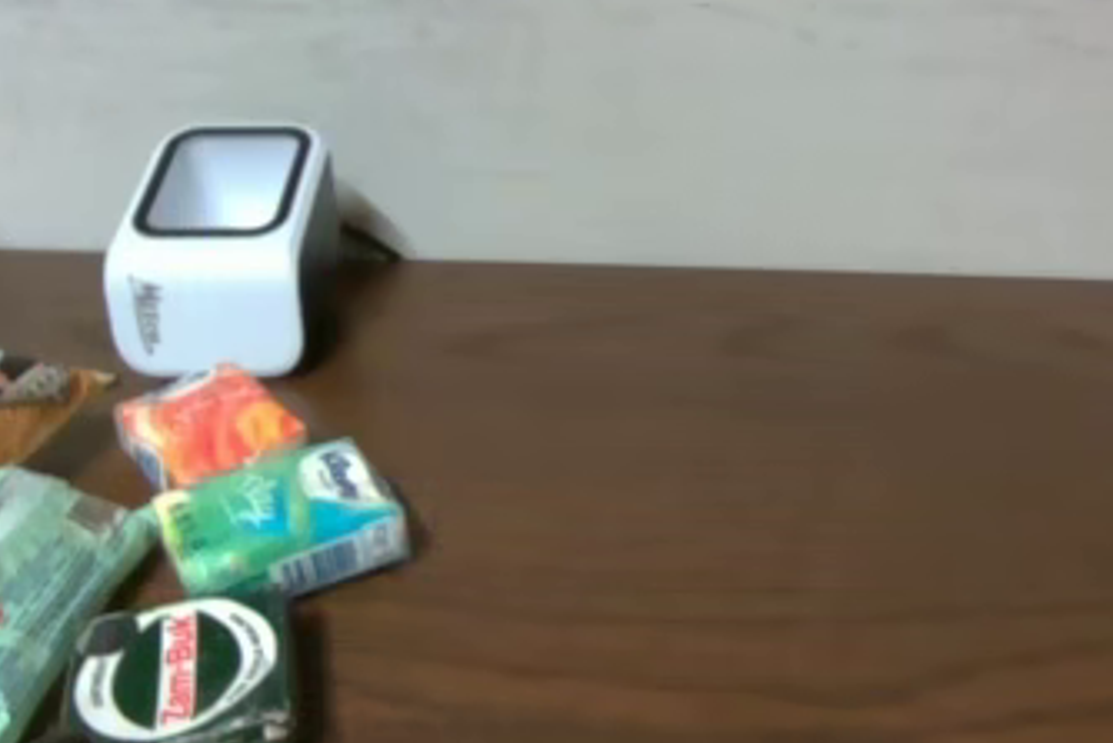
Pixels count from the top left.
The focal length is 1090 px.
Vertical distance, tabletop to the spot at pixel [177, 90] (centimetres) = 9.5
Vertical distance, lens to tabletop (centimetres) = 24.1
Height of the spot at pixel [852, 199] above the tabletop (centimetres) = 4.1
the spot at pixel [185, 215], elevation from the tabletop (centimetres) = 6.5
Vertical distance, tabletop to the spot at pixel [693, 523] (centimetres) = 0.0
